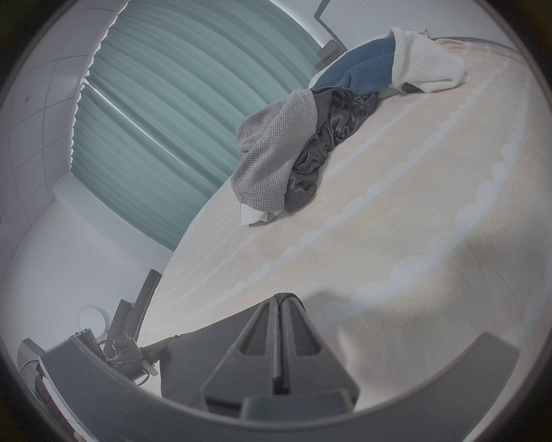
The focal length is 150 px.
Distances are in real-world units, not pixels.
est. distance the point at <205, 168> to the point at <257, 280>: 159.6 cm
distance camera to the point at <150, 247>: 204.2 cm
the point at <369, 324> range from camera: 7.0 cm
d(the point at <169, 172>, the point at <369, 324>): 196.5 cm
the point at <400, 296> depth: 6.6 cm
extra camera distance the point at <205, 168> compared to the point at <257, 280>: 127.7 cm
